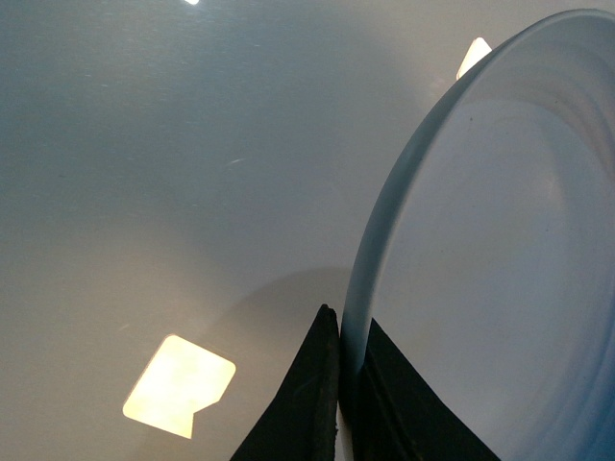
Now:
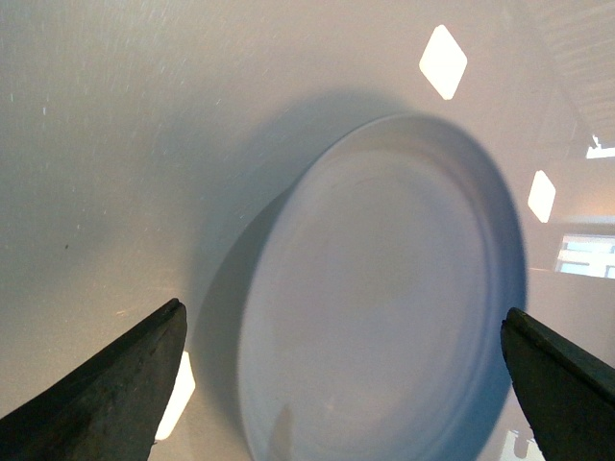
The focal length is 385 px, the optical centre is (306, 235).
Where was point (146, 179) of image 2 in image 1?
[127, 133]
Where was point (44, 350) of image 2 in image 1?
[47, 249]
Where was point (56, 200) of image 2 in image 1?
[60, 143]
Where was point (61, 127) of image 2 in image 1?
[66, 92]
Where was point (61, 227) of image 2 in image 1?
[63, 163]
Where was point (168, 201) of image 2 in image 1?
[144, 150]
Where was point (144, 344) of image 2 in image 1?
on the gripper
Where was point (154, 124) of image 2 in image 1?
[135, 93]
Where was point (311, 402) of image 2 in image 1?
[258, 323]
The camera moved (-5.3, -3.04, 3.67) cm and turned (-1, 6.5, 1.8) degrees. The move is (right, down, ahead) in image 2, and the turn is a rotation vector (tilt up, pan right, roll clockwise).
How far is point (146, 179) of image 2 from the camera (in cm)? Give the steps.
In image 1: (127, 133)
Lens distortion: small
Without the rotation = (127, 133) rotated by (1, -6.5, -1.8) degrees = (66, 126)
Shift in x = 66 − 146 = -80 px
Pixels from centre = 66 − 306 = -240 px
Depth = (focal length × move right − pixels from centre × move ahead) / shift = (385 × (-5.3) − (-240) × 3.67) / (-80) = (-2040.5 − (-880.8)) / (-80) = -1159.7 / (-80) = 14.5 cm
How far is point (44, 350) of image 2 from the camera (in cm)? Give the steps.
In image 1: (47, 249)
Lens distortion: small
Without the rotation = (47, 249) rotated by (1, -6.5, -1.8) degrees = (-21, 253)
Shift in y = 253 − 350 = -97 px
Pixels from centre = 253 − 235 = 18 px
Depth = (focal length × move down − pixels from centre × move ahead) / shift = (385 × (-3.04) − 18 × 3.67) / (-97) = (-1170.4 − 66.06) / (-97) = -1236.46 / (-97) = 12.7 cm
